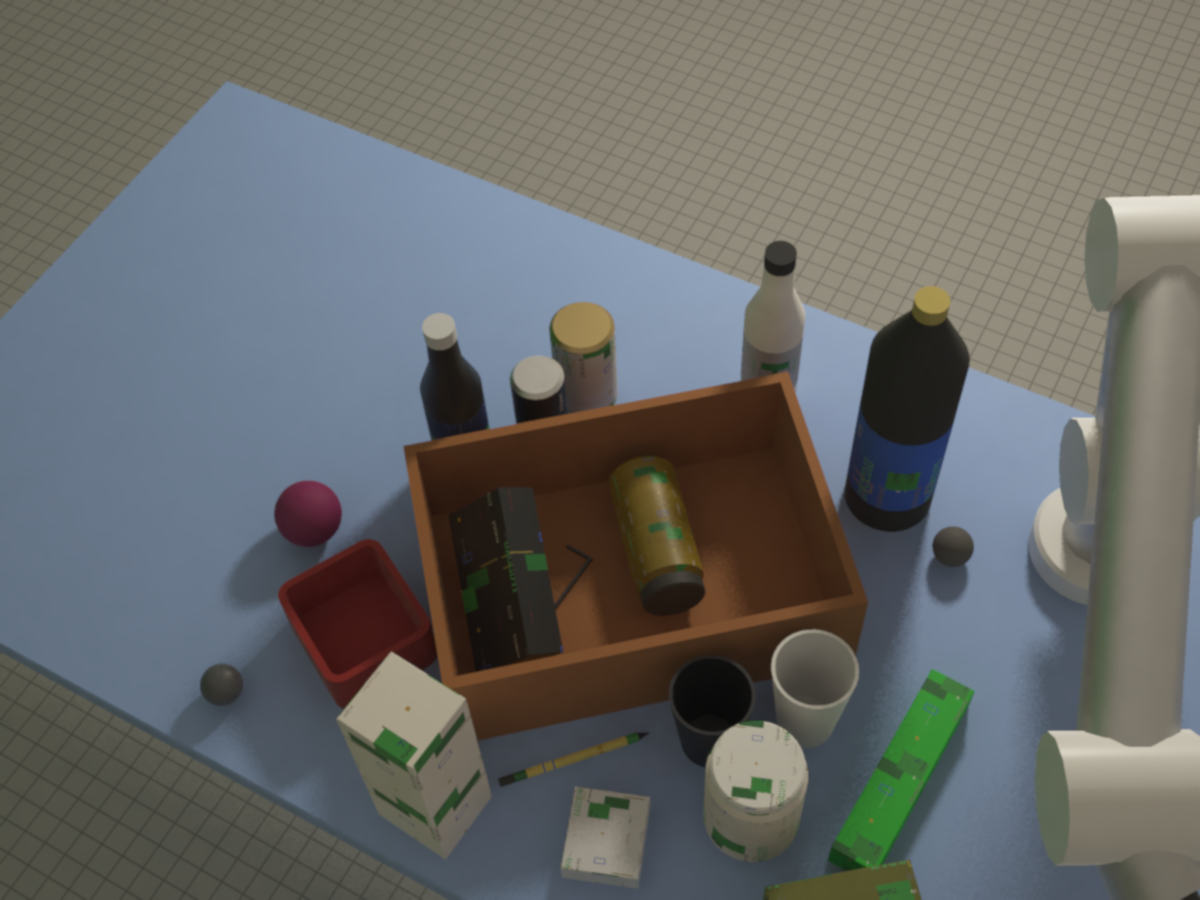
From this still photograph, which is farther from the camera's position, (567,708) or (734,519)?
(734,519)

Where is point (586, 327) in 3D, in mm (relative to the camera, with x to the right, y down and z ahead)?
(-14, -123, 1517)

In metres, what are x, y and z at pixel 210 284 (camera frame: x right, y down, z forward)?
(-0.444, -0.188, 1.727)

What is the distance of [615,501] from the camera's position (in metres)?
1.493

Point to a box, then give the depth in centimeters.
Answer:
(417,754), 117.4 centimeters

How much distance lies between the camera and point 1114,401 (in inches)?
47.64

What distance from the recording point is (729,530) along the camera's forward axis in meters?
1.519

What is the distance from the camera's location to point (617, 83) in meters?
2.944

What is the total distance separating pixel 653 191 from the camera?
9.132 feet

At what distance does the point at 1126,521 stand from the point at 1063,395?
1395 mm

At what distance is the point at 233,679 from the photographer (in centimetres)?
141.5

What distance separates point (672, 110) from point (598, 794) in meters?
1.826

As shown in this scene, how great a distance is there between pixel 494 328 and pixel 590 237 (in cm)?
16.7

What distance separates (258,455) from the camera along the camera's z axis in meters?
1.594

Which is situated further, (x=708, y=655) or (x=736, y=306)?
(x=736, y=306)

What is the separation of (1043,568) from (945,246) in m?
1.322

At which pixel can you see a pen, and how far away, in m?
(571,758), 1.386 m

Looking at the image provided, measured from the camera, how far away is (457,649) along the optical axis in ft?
4.780

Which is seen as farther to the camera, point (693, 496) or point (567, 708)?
point (693, 496)
